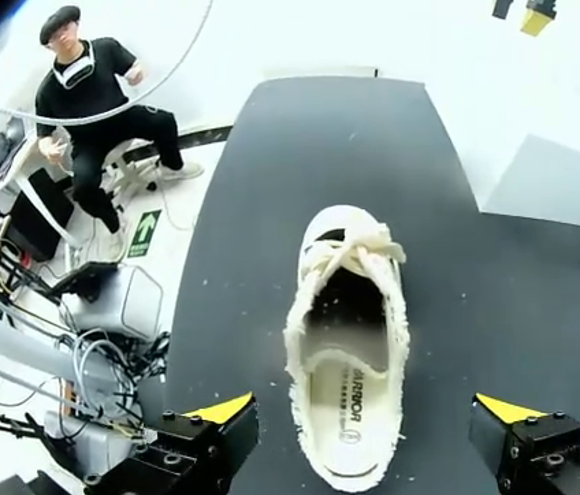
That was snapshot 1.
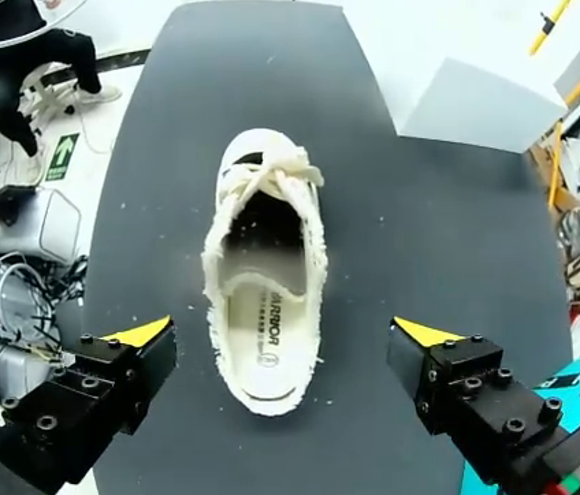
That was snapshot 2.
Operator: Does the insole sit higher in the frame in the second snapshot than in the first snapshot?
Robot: yes
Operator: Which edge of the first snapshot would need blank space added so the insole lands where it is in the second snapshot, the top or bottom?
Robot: bottom
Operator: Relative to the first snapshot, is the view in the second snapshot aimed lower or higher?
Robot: lower
